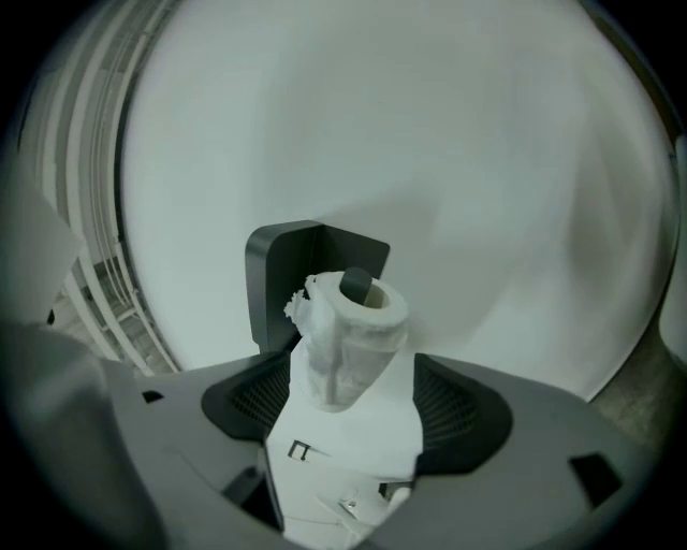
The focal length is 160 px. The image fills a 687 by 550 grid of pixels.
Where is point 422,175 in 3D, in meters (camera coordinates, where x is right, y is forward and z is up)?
(0.080, 0.147, 0.105)

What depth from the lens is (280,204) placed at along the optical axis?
0.644ft

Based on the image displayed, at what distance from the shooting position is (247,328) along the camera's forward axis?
308 mm

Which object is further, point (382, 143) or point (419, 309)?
point (419, 309)

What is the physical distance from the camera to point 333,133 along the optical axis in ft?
0.497

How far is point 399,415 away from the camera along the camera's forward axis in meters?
0.289

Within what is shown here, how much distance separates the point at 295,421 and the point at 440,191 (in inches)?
28.31

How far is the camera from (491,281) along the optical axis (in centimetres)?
16.3

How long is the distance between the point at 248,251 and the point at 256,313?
54 mm

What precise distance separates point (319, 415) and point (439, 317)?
1.419 ft

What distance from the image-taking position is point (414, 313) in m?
0.200

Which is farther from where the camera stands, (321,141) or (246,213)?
(246,213)

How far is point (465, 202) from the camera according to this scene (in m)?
0.145

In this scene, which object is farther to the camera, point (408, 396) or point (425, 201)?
point (408, 396)

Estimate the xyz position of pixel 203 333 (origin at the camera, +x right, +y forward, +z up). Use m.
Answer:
(-0.445, 0.389, -0.184)

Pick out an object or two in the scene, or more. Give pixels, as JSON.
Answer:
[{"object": "black wall holder", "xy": [289, 269]}, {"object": "new white roll", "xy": [360, 322]}]

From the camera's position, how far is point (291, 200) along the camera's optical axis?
19.1cm

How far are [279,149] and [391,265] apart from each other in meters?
0.206
